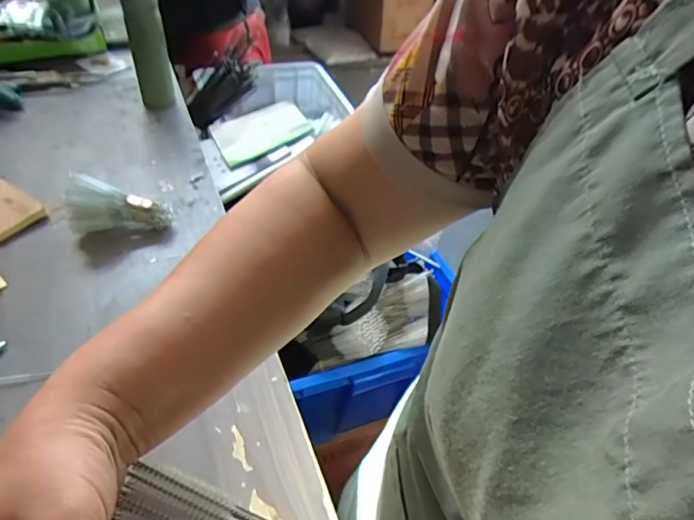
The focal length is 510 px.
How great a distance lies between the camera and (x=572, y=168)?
16.9 centimetres

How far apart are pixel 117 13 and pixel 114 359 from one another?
1107 mm

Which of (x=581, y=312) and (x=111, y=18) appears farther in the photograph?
(x=111, y=18)

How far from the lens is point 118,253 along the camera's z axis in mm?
727

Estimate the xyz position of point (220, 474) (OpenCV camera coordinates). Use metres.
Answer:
(-0.130, 0.220, 0.526)

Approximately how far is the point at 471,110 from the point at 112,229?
25.83 inches

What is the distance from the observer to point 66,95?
3.318 ft

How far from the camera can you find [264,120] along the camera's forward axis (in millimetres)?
1126

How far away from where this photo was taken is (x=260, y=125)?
1121 millimetres

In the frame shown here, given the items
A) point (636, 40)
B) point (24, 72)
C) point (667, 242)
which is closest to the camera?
point (667, 242)

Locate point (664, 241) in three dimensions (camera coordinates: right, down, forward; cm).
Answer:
(8.7, -0.5, 14.0)

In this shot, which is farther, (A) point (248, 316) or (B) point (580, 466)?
(A) point (248, 316)

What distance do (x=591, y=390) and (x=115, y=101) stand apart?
3.590ft

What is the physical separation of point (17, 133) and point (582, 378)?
109.8 centimetres

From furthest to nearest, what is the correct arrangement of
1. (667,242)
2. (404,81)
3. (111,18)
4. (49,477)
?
(111,18)
(404,81)
(49,477)
(667,242)

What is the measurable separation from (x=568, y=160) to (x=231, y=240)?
183 mm

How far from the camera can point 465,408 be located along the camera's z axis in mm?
188

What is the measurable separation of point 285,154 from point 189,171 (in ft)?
0.850

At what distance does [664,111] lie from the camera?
0.486ft

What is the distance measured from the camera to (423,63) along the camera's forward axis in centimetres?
25.6

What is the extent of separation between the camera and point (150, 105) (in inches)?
39.98

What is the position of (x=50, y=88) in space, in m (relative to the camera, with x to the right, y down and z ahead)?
(-0.579, -0.336, 1.003)
